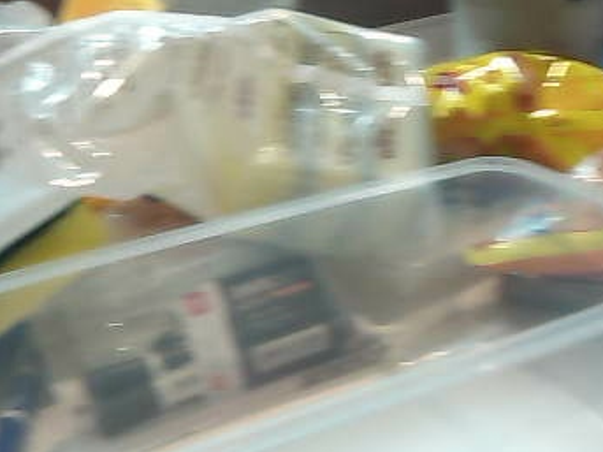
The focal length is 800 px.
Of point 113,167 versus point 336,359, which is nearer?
point 113,167

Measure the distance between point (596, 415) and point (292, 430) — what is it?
0.204 metres

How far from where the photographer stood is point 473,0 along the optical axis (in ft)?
2.319

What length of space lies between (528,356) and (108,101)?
19.9 cm

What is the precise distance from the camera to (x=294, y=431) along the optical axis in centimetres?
22.8

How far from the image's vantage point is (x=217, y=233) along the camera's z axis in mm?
349

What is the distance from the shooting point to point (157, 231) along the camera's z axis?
0.396 m

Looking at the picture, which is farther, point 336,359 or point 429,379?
point 336,359

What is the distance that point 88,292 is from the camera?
33.3cm

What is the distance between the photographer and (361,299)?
1.380ft

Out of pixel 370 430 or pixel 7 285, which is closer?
pixel 7 285

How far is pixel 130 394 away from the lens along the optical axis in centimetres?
36.9

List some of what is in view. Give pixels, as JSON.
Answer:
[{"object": "crumpled clear bag", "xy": [116, 115]}, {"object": "transparent plastic box", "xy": [398, 396]}]

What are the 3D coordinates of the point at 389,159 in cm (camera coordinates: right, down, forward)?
(4.2, -3.2, 38.9)

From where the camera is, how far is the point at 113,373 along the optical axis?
366 millimetres

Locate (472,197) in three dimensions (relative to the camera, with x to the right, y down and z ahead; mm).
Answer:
(83, -14, 399)

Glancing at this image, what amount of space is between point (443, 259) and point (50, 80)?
219 millimetres

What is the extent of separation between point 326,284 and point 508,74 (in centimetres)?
18.6
